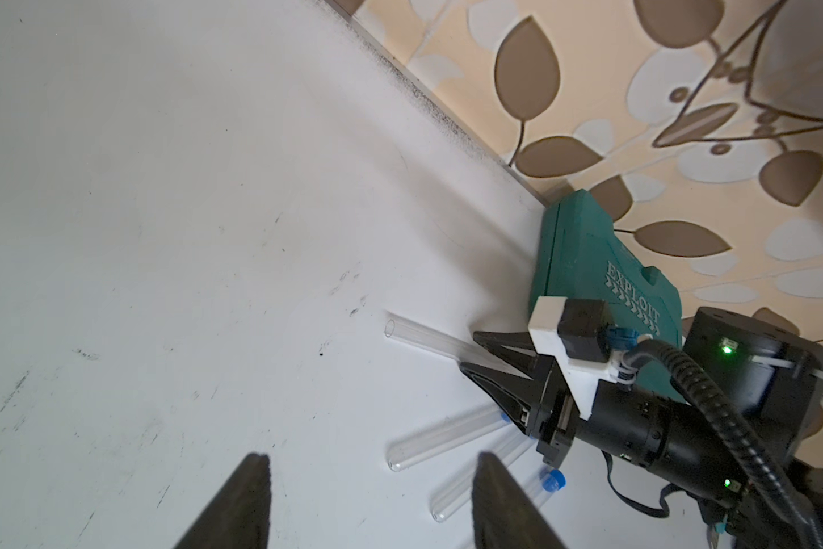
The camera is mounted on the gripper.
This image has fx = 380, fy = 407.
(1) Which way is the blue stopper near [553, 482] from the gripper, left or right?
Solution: right
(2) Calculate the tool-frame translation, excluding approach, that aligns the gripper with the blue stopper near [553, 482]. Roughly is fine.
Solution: right 18 cm, down 27 cm
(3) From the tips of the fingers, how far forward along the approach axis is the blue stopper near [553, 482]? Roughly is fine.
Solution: 18 cm
